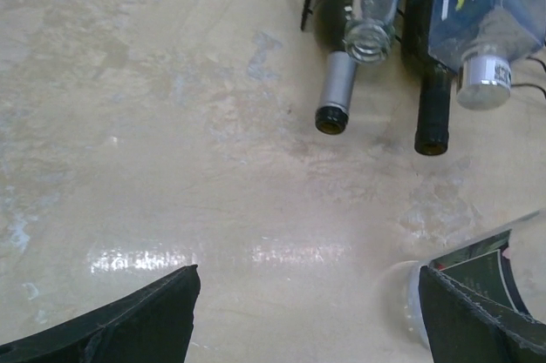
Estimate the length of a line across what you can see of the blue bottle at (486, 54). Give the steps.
Actual span ≈ 6.6 cm
Edge pixels: (429, 54), (529, 54)
Apparent span = 529 − 429 = 100 px
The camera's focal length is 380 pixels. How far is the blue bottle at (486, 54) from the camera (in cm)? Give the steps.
Depth = focal length × actual span / apparent span = 380 × 6.6 / 100 = 25.1 cm
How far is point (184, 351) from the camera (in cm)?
13.0
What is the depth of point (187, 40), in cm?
36.6
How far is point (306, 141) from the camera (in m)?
0.37
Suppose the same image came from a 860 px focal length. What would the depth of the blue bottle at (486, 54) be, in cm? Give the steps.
Depth = focal length × actual span / apparent span = 860 × 6.6 / 100 = 56.8 cm
